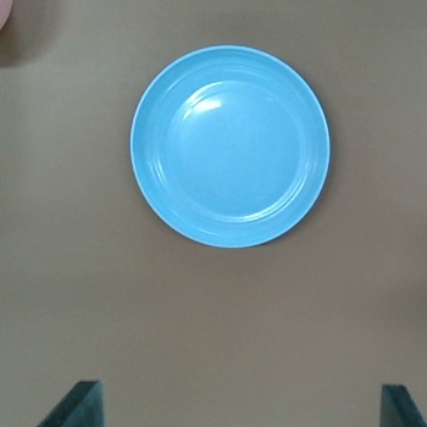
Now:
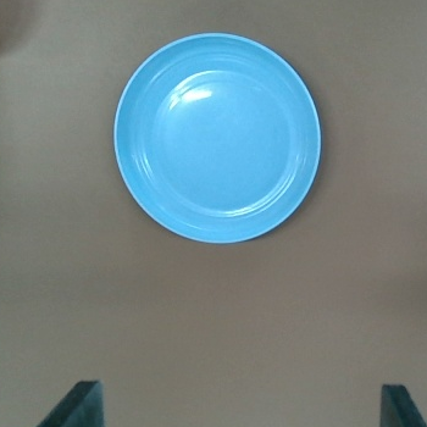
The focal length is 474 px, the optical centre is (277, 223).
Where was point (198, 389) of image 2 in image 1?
[205, 392]
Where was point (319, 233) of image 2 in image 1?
[326, 239]
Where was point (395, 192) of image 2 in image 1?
[401, 200]
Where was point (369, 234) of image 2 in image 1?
[375, 241]
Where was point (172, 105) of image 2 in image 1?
[187, 114]
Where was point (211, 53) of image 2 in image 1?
[225, 64]
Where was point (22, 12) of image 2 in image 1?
[44, 23]
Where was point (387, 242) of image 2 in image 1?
[392, 248]
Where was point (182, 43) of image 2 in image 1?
[198, 54]
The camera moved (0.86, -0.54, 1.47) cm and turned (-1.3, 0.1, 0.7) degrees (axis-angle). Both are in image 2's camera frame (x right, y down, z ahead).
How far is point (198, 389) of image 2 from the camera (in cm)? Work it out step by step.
In image 1: (205, 392)
Lens distortion: small
Corrected for the turn = (205, 392) rotated by (1.3, -0.1, -0.7) degrees = (207, 381)
Disparity in x = 207 − 198 = 9 px, too small to triangulate
Depth by eye ≈ 54.0 cm
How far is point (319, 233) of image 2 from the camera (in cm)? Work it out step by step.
In image 1: (326, 239)
Lens distortion: small
Corrected for the turn = (326, 239) rotated by (1.3, -0.1, -0.7) degrees = (325, 228)
Disparity in x = 325 − 319 = 6 px, too small to triangulate
Depth by eye ≈ 49.1 cm
